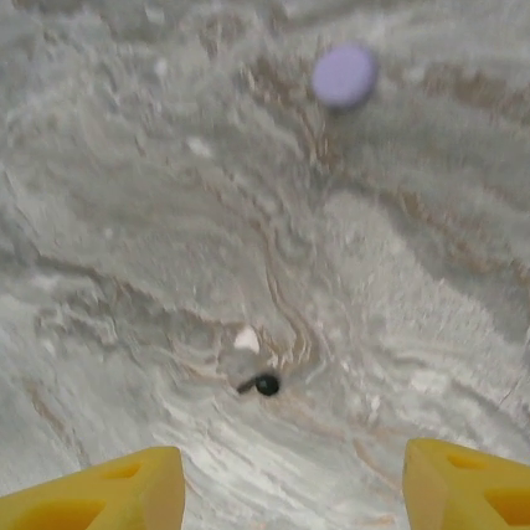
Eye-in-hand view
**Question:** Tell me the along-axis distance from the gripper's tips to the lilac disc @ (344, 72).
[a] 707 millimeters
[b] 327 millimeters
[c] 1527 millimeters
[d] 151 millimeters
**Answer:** [b]

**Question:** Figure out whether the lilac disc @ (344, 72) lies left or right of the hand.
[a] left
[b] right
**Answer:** [b]

